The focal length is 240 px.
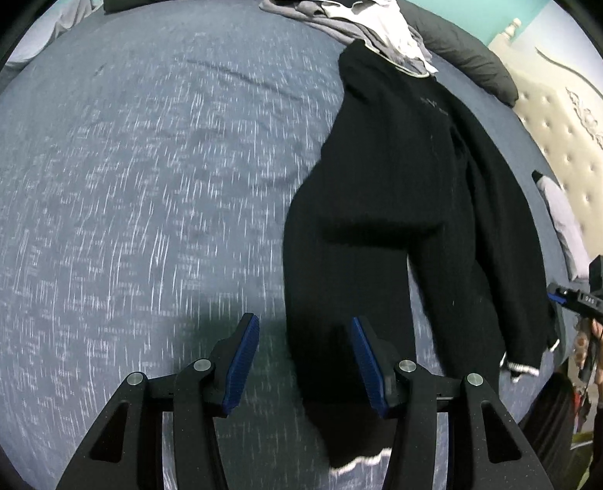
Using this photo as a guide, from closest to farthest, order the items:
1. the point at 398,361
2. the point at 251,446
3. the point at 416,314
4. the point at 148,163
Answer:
the point at 398,361, the point at 251,446, the point at 148,163, the point at 416,314

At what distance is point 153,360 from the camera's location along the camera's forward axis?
10.7 cm

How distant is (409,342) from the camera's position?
160mm

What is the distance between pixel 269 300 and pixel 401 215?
121 millimetres

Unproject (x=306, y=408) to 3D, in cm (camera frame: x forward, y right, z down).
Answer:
(12.5, 0.3, 10.1)

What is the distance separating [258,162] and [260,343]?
5.27 inches

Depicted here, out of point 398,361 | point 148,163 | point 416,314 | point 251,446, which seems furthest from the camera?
point 416,314

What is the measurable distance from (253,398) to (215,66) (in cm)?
32.6

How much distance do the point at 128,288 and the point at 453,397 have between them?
0.17 m

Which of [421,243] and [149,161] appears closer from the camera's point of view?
[149,161]

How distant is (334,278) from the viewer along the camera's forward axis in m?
0.16

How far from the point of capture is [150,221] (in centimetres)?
13.8

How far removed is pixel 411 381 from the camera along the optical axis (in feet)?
0.21

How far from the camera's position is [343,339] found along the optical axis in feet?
0.47

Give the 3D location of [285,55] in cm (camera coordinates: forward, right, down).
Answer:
(26.3, -2.4, -27.1)

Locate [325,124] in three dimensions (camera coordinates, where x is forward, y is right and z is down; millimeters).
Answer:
(223, 24, -124)

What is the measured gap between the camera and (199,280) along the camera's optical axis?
13.7cm

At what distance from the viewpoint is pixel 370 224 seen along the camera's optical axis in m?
0.17

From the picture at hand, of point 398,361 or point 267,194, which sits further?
point 267,194

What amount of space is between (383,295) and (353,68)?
30.8cm

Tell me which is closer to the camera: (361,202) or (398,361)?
(398,361)

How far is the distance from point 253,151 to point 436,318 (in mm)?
207

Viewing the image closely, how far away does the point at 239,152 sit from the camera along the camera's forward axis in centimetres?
17.9
